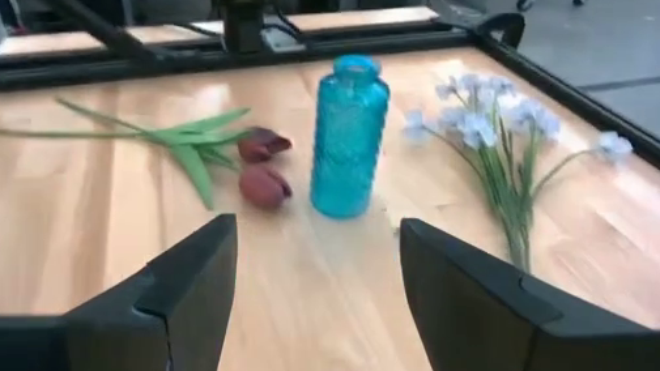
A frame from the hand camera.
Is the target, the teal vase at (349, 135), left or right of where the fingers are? It's right for the teal vase at (349, 135).
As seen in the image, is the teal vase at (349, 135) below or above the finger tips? In the image, the teal vase at (349, 135) is above the finger tips.
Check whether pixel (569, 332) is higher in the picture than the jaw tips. No.
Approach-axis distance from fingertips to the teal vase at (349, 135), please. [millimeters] Looks like 204 mm.
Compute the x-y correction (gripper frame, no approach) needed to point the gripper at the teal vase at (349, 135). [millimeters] It's 41 mm right and 40 mm down.
